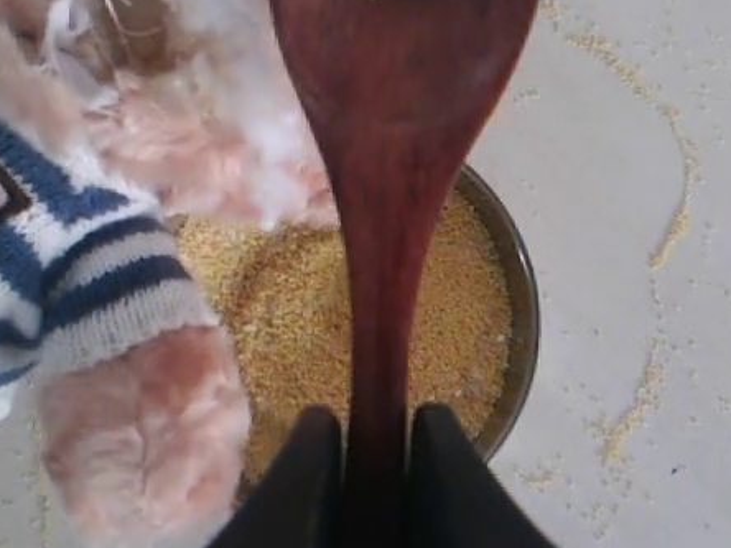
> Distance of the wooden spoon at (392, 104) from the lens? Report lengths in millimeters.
Around 103 mm.
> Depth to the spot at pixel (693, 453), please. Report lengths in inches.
Roughly 12.8 in.
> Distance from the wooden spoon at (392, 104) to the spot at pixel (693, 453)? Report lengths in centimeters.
Best guess: 27.1 cm.
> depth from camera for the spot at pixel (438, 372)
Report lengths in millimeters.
Around 286 mm.
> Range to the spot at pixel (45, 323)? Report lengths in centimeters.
Estimated at 19.5 cm.
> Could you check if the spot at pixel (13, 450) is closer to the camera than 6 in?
no
